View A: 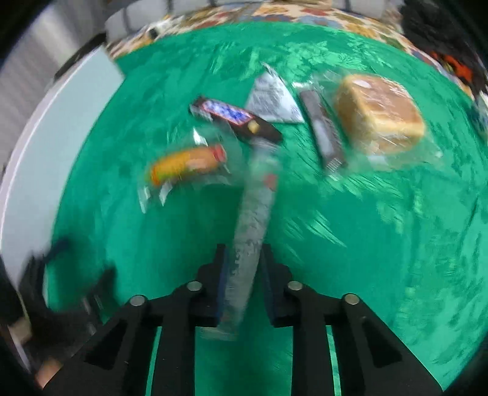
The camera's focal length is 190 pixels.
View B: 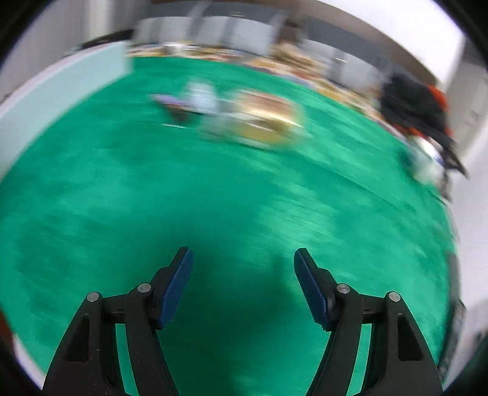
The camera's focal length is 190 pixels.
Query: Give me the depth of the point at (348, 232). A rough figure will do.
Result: approximately 0.16 meters
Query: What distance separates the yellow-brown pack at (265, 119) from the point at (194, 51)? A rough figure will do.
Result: approximately 0.94 meters
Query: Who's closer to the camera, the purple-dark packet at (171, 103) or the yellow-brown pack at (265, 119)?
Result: the yellow-brown pack
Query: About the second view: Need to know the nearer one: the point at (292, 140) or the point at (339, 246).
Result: the point at (339, 246)
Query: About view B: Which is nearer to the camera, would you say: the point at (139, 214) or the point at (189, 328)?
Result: the point at (189, 328)
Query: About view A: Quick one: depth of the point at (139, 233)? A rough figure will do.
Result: approximately 0.13 meters
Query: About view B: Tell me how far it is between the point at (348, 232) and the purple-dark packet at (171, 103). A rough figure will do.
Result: approximately 0.28 meters
